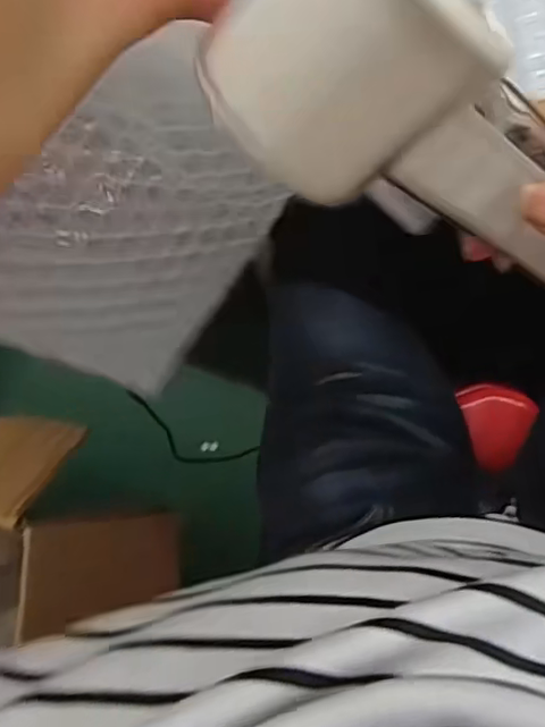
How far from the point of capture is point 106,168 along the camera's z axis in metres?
0.219

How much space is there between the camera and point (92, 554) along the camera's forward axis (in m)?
0.711

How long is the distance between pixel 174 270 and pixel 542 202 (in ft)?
0.460

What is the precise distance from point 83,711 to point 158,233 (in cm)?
14.7

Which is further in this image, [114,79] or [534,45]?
[534,45]

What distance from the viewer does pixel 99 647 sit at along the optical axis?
23.6 centimetres

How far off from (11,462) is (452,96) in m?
0.659

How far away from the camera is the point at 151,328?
0.267 meters

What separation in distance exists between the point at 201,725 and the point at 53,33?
0.172 meters

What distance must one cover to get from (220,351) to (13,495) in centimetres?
42.1

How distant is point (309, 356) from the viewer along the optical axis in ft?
1.736

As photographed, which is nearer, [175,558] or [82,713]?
[82,713]

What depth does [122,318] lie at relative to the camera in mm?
257

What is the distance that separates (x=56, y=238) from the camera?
0.220 meters

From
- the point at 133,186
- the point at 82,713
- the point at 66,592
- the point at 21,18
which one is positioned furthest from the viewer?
the point at 66,592

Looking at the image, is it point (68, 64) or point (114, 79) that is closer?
point (68, 64)

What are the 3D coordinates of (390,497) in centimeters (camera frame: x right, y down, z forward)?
(8.1, 8.9, 45.3)

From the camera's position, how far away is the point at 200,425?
106.4 centimetres

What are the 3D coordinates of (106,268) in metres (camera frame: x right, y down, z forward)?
(-0.057, -0.035, 0.236)

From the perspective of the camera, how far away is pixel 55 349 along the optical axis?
25.2 centimetres

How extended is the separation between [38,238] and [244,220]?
0.078m

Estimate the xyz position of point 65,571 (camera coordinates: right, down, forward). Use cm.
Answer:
(-19.2, 19.2, 68.7)

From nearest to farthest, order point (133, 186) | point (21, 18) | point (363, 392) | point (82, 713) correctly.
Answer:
point (21, 18)
point (82, 713)
point (133, 186)
point (363, 392)
